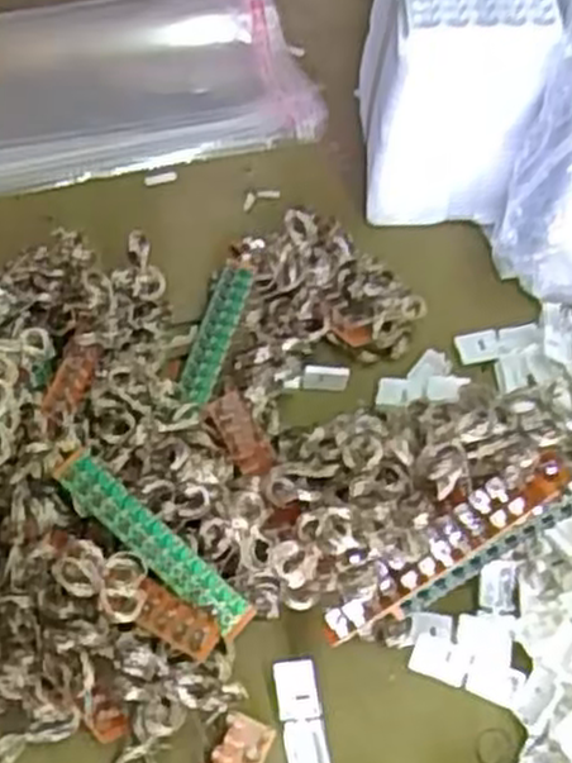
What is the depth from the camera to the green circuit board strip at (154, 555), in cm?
51.0
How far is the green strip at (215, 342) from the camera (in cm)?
60.8
